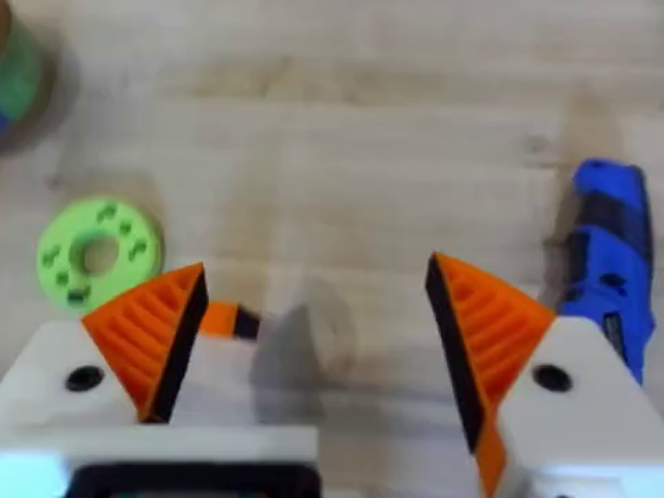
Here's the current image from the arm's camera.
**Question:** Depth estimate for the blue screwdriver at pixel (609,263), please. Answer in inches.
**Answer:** Approximately 13.1 in

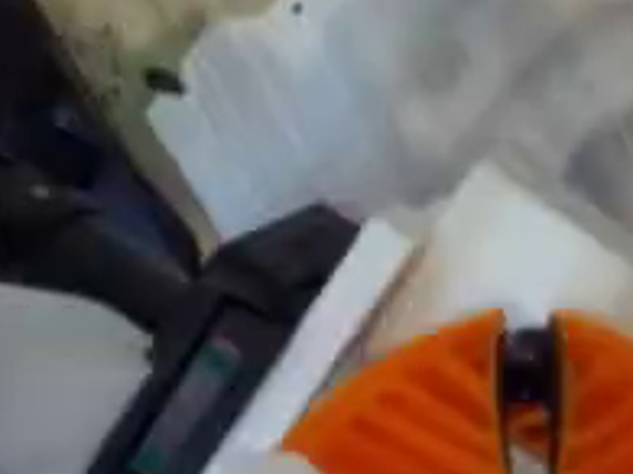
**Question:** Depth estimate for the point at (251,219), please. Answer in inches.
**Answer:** Approximately 16.2 in

